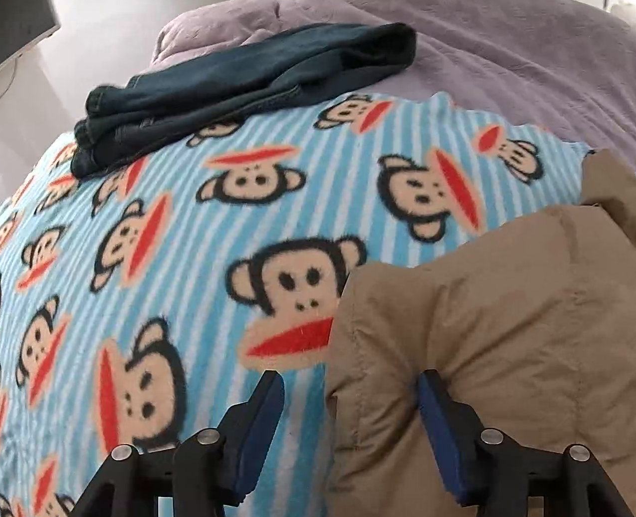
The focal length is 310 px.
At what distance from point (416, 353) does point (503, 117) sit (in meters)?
0.31

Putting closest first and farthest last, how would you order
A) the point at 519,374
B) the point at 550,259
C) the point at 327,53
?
1. the point at 519,374
2. the point at 550,259
3. the point at 327,53

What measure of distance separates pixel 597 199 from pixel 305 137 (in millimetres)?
233

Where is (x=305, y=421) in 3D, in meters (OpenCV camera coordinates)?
(-0.006, 0.068, 0.116)

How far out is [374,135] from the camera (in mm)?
236

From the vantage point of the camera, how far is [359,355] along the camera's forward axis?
0.335 ft

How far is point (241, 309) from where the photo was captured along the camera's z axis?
150 millimetres

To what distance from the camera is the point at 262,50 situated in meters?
0.36

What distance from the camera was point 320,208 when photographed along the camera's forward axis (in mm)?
190

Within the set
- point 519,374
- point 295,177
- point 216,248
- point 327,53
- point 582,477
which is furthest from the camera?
point 327,53

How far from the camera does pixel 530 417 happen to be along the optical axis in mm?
81

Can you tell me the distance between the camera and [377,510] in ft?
0.24

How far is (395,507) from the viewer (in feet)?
0.24

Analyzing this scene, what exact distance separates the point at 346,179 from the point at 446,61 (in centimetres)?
33.0

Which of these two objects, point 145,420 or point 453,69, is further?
point 453,69

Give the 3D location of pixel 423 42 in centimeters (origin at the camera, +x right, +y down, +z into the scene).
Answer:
(15.8, -36.5, 39.4)

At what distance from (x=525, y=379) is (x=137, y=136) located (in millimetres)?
366

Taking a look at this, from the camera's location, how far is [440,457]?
0.226 feet

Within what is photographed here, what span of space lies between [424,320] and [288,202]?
0.12 meters

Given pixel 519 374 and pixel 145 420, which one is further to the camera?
pixel 145 420

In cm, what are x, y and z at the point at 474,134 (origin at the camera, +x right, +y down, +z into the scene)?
(13.6, -11.7, 23.6)

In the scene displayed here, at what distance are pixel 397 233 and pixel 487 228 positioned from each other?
6.1cm

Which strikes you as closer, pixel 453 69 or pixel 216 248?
pixel 216 248
